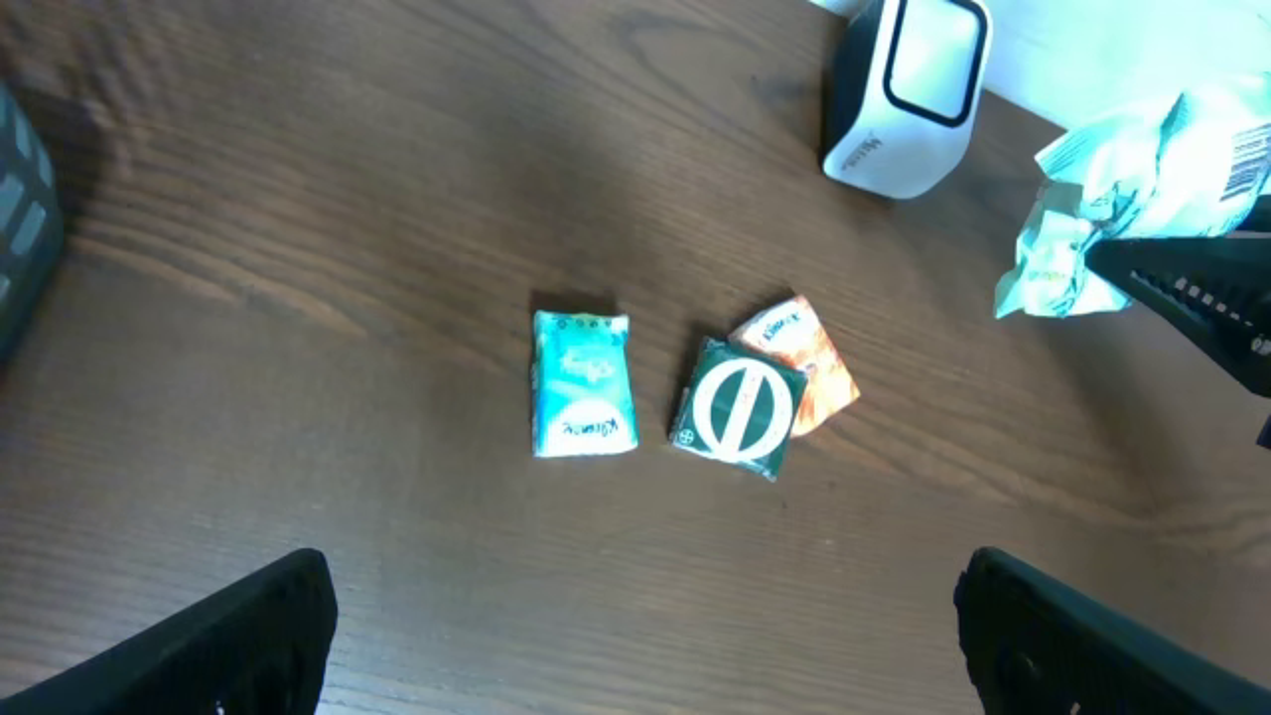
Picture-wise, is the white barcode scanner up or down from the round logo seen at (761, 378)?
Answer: Up
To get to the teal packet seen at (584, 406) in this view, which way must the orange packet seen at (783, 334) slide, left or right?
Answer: Left
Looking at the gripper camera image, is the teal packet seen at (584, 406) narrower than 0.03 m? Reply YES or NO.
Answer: NO
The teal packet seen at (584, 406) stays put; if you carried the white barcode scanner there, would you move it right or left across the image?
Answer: Left
